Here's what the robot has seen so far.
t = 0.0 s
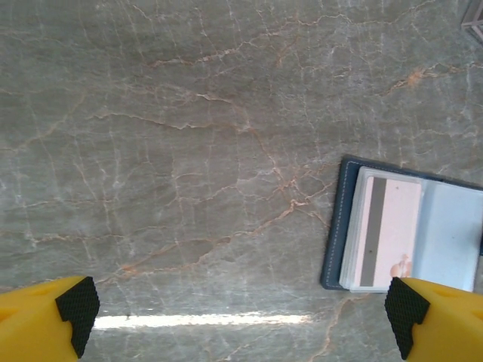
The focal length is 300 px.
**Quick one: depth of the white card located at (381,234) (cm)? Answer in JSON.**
{"result_cm": 23.4}

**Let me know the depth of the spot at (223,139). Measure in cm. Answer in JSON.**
{"result_cm": 20.6}

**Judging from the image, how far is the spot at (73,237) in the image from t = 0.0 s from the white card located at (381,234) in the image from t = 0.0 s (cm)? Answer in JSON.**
{"result_cm": 22.1}

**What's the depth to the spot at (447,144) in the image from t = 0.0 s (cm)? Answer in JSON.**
{"result_cm": 26.3}

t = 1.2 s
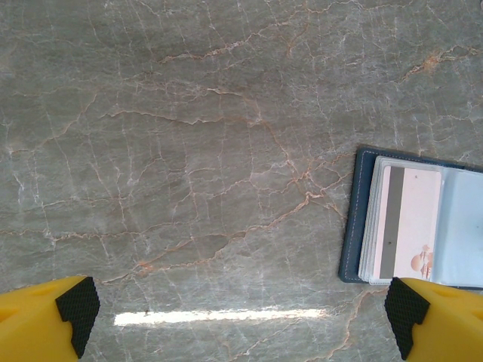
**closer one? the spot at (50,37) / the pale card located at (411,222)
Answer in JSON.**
{"result": "spot at (50,37)"}

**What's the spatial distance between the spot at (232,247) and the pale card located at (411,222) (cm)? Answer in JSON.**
{"result_cm": 14.1}

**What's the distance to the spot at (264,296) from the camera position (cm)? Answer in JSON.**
{"result_cm": 21.5}

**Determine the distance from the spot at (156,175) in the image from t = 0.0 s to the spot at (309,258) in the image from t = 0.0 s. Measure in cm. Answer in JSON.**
{"result_cm": 13.1}

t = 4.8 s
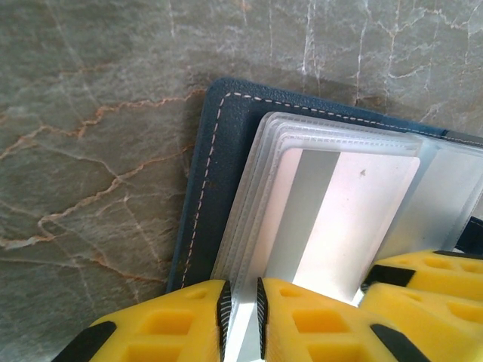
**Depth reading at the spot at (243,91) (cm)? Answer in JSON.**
{"result_cm": 7.3}

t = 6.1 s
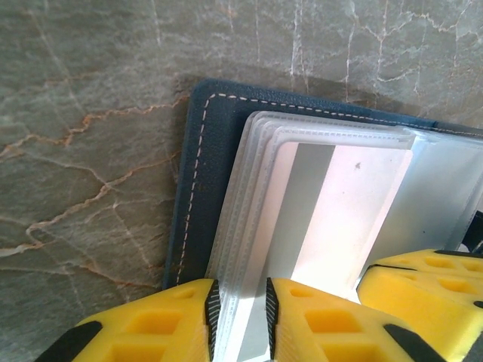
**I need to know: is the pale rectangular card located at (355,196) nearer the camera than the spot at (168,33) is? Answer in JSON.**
{"result": false}

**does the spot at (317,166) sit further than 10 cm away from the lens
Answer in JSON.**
{"result": false}

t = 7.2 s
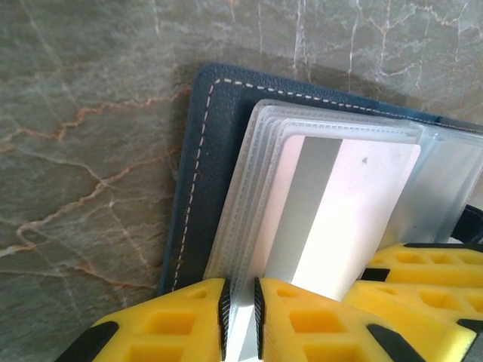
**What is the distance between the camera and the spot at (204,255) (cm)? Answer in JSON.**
{"result_cm": 8.5}

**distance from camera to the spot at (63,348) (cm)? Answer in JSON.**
{"result_cm": 7.8}

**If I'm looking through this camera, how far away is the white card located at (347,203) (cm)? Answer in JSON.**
{"result_cm": 9.5}

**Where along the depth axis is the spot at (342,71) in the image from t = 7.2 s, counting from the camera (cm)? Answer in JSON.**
{"result_cm": 9.0}

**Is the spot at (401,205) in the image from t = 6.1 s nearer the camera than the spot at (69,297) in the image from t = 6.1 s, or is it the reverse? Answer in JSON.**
{"result": "spot at (69,297) in the image from t = 6.1 s"}

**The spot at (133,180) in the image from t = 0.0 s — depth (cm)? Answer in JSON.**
{"result_cm": 19.1}

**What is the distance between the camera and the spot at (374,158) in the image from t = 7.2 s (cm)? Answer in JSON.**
{"result_cm": 9.2}

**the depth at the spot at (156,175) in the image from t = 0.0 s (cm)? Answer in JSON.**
{"result_cm": 19.4}

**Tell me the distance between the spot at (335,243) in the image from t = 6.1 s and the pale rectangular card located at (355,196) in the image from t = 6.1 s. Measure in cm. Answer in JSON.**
{"result_cm": 1.8}

